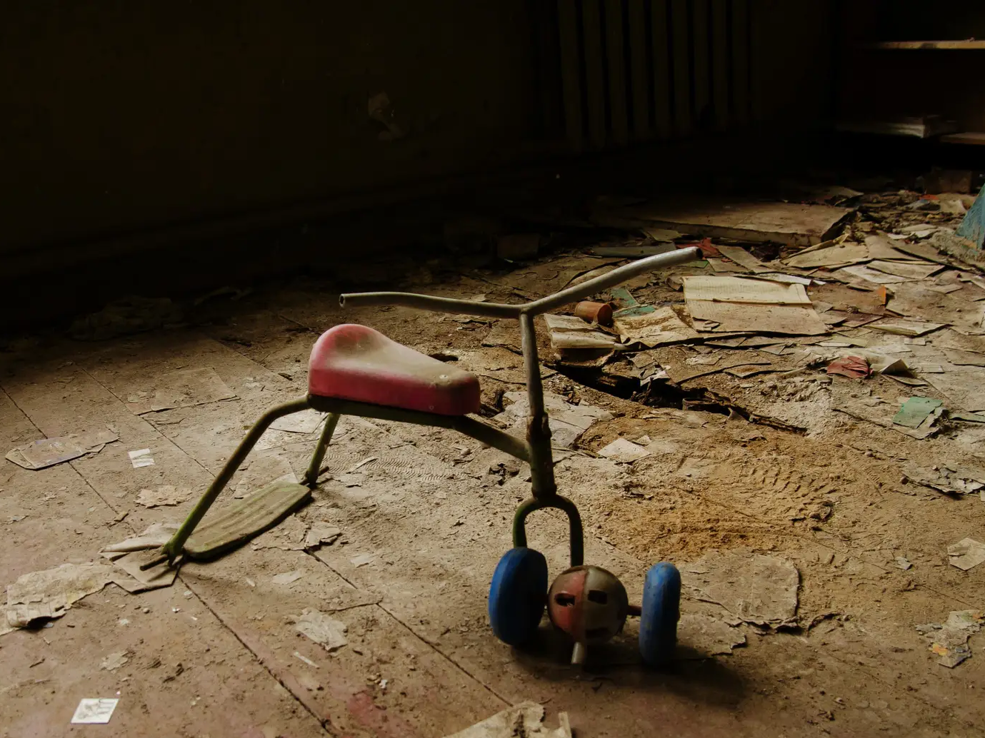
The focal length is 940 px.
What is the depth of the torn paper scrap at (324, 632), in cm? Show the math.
Edge pixels: (300, 616), (345, 645)
Real size ≈ 11.3 cm
Size in pixels = √((345 - 300)² + (645 - 616)²) = 54 px
Depth = focal length · real size / size in pixels = 940 · 11.3 / 54 = 196.7 cm
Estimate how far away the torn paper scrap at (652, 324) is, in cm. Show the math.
Edge pixels: (620, 340), (694, 329)
Real size ≈ 28.0 cm
Size in pixels = √((694 - 620)² + (340 - 329)²) = 75 px
Depth = focal length · real size / size in pixels = 940 · 28.0 / 75 = 350.9 cm
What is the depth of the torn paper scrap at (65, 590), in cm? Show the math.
Edge pixels: (4, 606), (110, 577)
Real size ≈ 25.4 cm
Size in pixels = √((110 - 4)² + (606 - 577)²) = 110 px
Depth = focal length · real size / size in pixels = 940 · 25.4 / 110 = 217.1 cm
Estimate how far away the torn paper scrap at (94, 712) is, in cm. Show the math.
Edge pixels: (70, 722), (118, 699)
Real size ≈ 10.0 cm
Size in pixels = √((118 - 70)² + (722 - 699)²) = 53 px
Depth = focal length · real size / size in pixels = 940 · 10.0 / 53 = 177.4 cm
